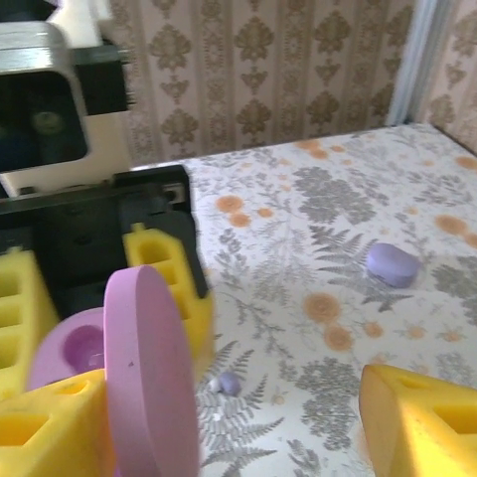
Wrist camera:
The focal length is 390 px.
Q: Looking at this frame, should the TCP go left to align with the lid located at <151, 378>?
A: Yes.
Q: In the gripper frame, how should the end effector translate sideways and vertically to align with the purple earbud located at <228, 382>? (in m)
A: Move 0.009 m to the left and 0.195 m down.
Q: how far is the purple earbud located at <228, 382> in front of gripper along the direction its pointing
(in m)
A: 0.193 m ahead.
